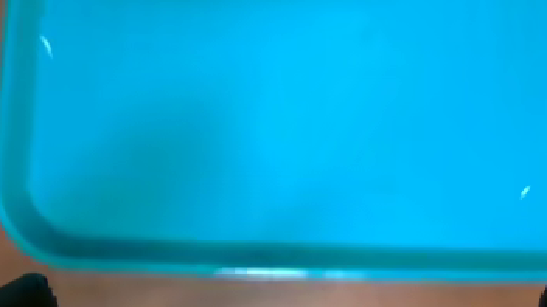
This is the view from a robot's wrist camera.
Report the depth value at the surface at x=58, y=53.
approximately 29.0 cm
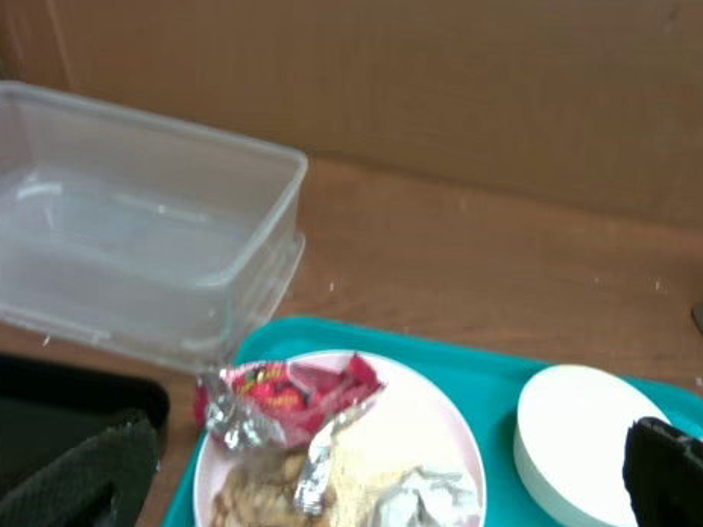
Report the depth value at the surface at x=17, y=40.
approximately 64.0 cm
